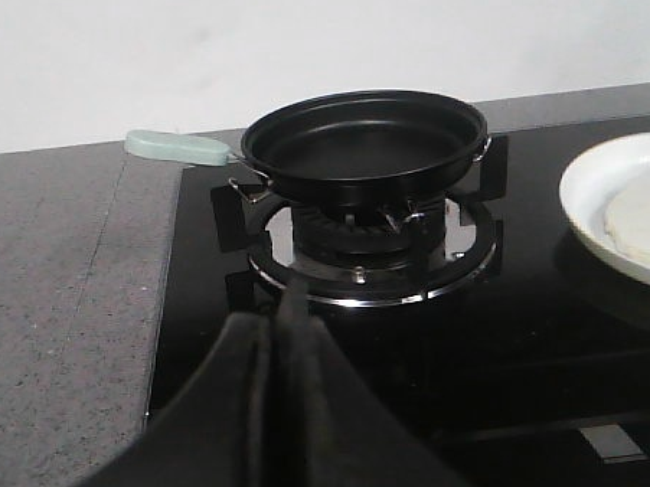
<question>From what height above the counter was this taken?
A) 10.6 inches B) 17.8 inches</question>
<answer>A) 10.6 inches</answer>
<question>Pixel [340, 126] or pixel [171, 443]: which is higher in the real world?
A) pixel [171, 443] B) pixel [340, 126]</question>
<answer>A) pixel [171, 443]</answer>
